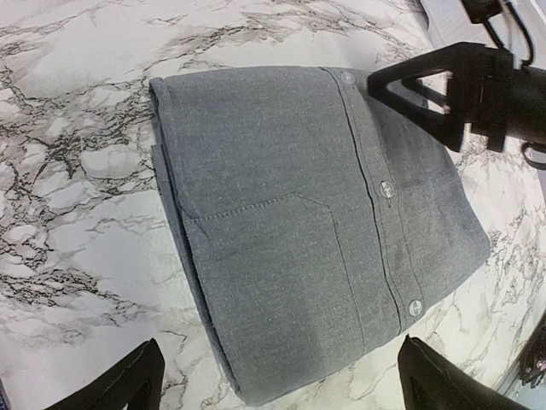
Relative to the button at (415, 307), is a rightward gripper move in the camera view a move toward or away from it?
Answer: toward
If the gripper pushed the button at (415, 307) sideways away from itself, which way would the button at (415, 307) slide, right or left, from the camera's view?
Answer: right
